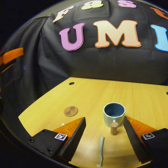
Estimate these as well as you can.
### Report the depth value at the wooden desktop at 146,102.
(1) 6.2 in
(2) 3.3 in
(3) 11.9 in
(3) 11.9 in

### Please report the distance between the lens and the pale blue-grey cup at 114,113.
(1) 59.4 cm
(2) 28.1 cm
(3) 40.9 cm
(2) 28.1 cm

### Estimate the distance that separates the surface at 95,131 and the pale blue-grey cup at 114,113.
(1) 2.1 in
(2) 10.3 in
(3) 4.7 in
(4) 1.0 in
(3) 4.7 in

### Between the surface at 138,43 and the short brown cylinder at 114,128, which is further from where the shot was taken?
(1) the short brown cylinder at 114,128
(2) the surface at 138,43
(2) the surface at 138,43

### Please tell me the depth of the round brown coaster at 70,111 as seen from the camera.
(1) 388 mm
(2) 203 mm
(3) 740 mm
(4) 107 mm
(1) 388 mm

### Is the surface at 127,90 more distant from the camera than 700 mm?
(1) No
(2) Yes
(1) No

